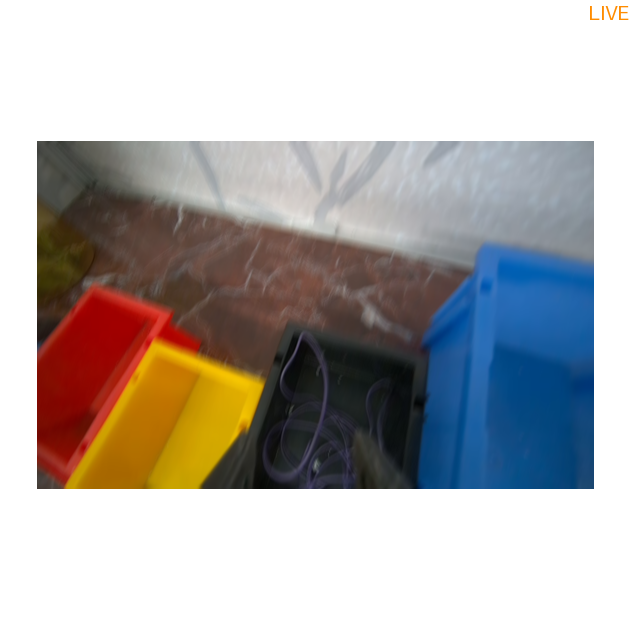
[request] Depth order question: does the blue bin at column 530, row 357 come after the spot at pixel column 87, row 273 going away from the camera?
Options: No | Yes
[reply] No
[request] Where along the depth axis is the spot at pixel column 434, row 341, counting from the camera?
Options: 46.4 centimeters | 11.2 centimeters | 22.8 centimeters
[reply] 22.8 centimeters
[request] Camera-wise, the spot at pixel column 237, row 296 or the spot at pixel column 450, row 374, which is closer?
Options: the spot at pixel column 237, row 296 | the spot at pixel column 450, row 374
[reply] the spot at pixel column 450, row 374
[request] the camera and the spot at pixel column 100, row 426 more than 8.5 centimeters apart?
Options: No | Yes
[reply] Yes
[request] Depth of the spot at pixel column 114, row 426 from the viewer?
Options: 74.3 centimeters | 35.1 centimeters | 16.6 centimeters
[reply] 16.6 centimeters
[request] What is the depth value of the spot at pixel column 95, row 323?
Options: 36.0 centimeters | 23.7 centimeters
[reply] 23.7 centimeters
